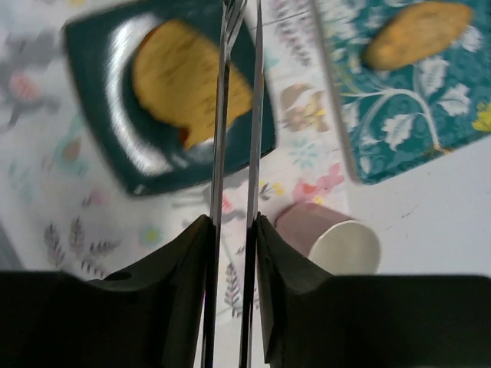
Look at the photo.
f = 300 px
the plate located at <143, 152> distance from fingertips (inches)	7
